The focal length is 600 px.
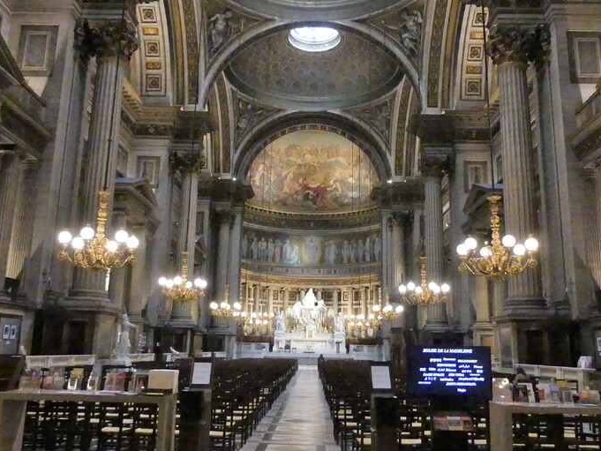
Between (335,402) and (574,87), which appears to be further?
(574,87)

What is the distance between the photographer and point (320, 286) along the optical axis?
46.0 meters

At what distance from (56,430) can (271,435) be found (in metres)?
4.23

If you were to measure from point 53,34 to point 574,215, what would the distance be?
13442 mm

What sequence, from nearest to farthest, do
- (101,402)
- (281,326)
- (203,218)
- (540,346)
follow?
(101,402) < (540,346) < (203,218) < (281,326)

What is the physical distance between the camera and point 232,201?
121 ft

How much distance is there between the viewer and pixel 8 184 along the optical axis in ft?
45.8

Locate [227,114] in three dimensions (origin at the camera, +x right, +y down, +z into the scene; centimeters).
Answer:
(-442, -672, 3603)

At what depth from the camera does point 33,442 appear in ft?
22.6

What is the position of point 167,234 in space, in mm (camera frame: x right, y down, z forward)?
(-5416, 356, 24353)

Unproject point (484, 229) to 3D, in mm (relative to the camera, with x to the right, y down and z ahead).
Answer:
(6472, 122, 21102)

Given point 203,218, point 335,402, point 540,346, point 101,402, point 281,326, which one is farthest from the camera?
point 281,326

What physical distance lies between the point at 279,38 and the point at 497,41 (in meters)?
20.9

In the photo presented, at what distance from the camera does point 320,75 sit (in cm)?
3684

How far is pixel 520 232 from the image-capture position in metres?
14.1

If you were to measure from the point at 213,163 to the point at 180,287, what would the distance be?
16487 millimetres

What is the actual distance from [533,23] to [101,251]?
38.9 ft

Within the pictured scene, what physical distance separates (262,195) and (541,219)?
32.3 meters

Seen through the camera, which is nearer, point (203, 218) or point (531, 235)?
point (531, 235)

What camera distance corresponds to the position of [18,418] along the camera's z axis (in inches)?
250

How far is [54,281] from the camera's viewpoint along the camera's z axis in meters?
14.5

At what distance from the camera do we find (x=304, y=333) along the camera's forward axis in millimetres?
41977

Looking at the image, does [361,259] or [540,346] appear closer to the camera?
[540,346]
